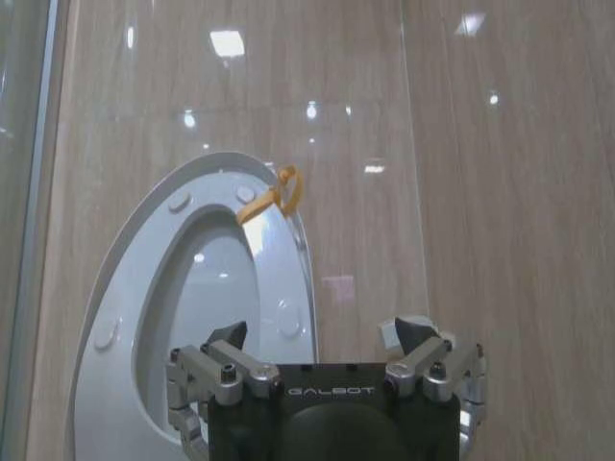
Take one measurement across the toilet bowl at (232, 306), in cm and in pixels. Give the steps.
Physical size ≈ 37.4 cm
Opposite edges: (88, 306), (312, 306)
Size in the image = 312 - 88 = 224 px
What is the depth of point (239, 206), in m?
0.581
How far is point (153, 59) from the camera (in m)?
0.967
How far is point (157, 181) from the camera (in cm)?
90.0
